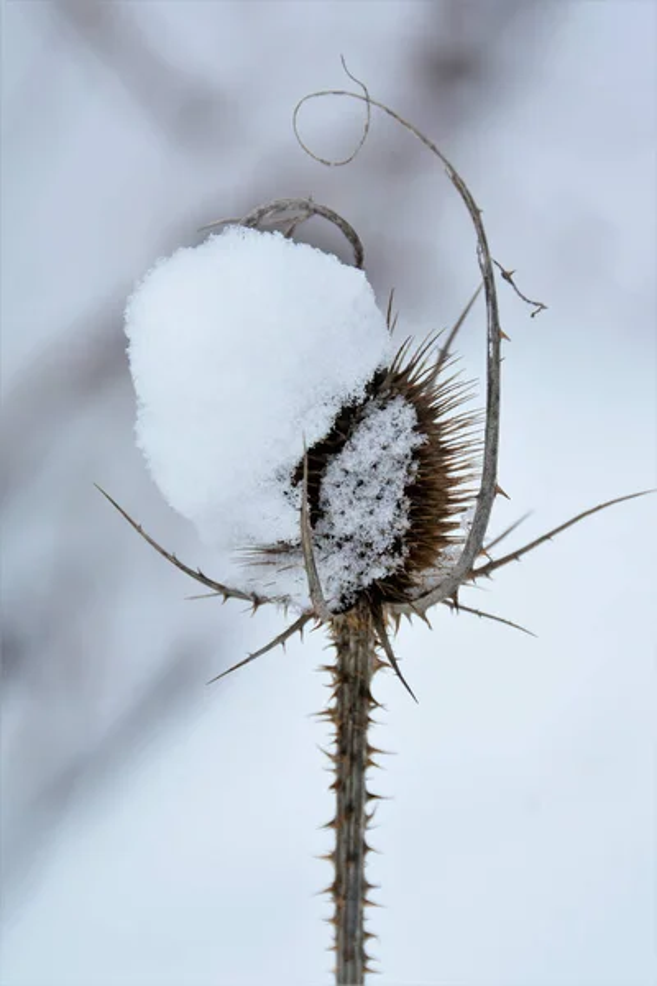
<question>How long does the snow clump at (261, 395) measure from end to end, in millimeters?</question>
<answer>Maybe 71 mm.</answer>
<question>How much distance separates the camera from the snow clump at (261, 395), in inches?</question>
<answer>The depth is 9.8 in.</answer>
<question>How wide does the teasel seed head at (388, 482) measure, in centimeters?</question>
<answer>I'd put it at 3.3 cm.</answer>
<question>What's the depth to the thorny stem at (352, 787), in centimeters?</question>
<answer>Close to 26.7 cm.</answer>
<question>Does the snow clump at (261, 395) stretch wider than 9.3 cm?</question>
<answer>No.</answer>
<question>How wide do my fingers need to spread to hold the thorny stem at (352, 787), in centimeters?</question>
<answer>Looks like 0.7 cm.</answer>
